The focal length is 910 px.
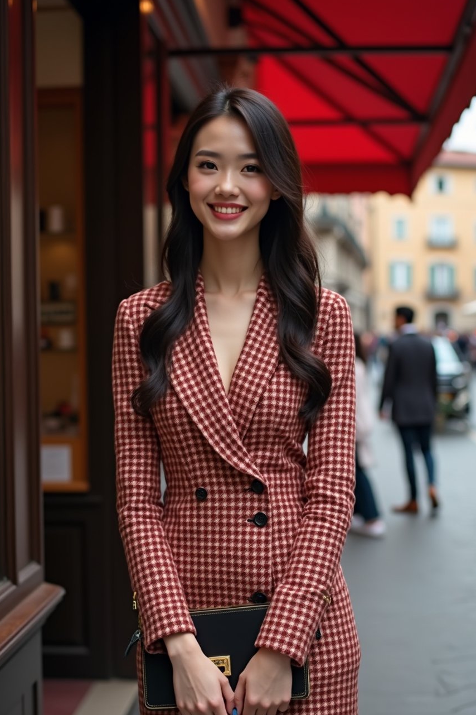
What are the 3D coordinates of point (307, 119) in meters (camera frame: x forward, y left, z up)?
(8.46, -0.65, 2.20)

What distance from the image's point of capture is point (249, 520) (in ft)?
6.09

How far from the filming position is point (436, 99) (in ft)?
20.3

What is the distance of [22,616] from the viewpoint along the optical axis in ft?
8.75

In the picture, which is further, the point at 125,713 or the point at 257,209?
the point at 125,713

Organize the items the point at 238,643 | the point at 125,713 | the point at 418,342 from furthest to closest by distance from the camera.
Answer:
1. the point at 418,342
2. the point at 125,713
3. the point at 238,643

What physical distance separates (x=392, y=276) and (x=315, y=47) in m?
65.2

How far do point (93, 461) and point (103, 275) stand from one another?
36.6 inches

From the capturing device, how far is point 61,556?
4.56 metres

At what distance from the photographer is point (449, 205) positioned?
2721 inches

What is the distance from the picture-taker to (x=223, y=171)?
192 cm

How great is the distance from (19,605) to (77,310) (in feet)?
7.20

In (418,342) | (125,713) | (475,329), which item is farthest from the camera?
(475,329)

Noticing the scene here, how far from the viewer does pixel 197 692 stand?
1694mm

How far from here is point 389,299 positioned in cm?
6906

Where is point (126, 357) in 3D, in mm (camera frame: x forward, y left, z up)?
(1946, 238, 0)

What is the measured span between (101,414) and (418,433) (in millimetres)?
5255

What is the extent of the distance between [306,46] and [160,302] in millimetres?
3681

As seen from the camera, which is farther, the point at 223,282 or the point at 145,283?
the point at 145,283

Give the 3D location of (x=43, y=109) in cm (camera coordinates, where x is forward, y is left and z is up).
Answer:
(468, 99, 126)

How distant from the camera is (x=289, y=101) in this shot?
856 centimetres

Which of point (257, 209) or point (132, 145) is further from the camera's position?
point (132, 145)

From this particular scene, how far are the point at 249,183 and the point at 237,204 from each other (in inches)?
2.0
